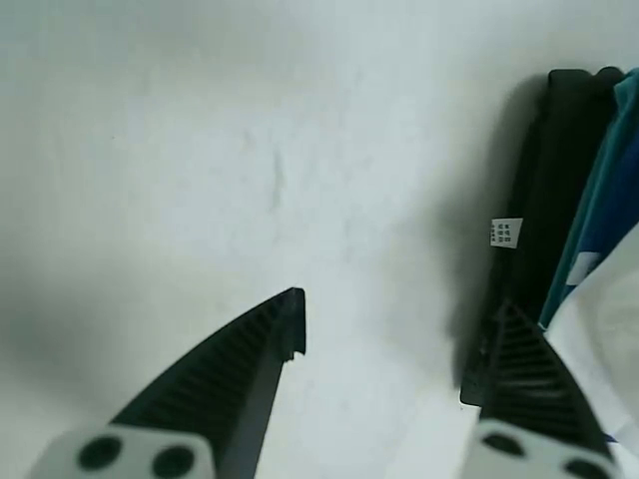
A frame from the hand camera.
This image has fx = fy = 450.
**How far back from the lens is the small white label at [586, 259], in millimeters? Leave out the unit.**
174

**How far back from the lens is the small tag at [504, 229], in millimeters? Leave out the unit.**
215

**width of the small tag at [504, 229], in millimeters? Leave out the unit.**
12

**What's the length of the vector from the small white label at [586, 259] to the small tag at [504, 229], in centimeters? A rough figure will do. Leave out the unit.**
5

